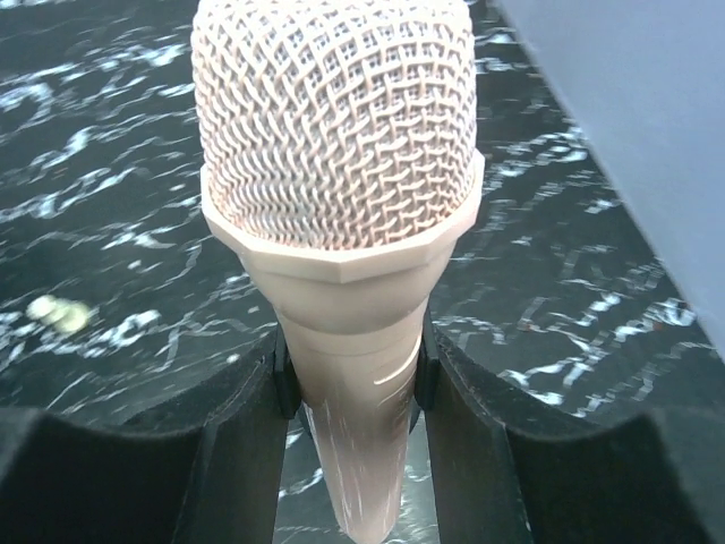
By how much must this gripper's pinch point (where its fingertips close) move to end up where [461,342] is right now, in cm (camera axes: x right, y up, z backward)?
(9.6, -4.4, -27.9)

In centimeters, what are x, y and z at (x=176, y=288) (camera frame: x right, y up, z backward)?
(-18.0, -1.1, -42.7)

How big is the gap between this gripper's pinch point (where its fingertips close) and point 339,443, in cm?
3.6

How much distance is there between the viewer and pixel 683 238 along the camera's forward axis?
0.438 m

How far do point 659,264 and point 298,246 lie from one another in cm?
51.2

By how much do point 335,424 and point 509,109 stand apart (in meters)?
0.491

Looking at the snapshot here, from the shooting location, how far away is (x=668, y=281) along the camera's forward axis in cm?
46.1

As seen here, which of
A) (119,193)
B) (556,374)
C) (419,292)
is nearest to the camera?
(419,292)

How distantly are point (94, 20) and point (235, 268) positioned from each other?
1.172ft

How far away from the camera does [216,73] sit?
0.065 metres

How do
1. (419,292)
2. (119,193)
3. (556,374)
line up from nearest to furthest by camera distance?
(419,292) → (556,374) → (119,193)

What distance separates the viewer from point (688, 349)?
0.440m

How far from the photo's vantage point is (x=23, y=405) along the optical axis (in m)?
0.387

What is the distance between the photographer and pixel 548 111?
517 mm

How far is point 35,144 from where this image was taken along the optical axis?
0.464 meters

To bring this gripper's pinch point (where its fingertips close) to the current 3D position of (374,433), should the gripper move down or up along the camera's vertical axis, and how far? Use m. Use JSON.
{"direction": "down", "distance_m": 0.024}

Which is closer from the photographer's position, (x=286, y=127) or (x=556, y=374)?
(x=286, y=127)

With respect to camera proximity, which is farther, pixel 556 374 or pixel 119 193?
pixel 119 193

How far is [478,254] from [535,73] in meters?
0.252

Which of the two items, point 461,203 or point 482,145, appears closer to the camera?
point 461,203

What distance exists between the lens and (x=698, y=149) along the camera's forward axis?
396 millimetres

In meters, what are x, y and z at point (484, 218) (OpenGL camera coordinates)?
(0.128, 0.062, -0.470)

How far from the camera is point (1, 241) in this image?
1.411 feet

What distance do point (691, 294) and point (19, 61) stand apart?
76.7 centimetres

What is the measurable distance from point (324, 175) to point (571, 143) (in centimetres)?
52.1

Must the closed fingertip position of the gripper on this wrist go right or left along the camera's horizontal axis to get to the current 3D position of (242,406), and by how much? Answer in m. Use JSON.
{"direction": "left", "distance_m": 0.020}

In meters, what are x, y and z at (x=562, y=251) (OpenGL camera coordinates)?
(0.209, 0.027, -0.464)
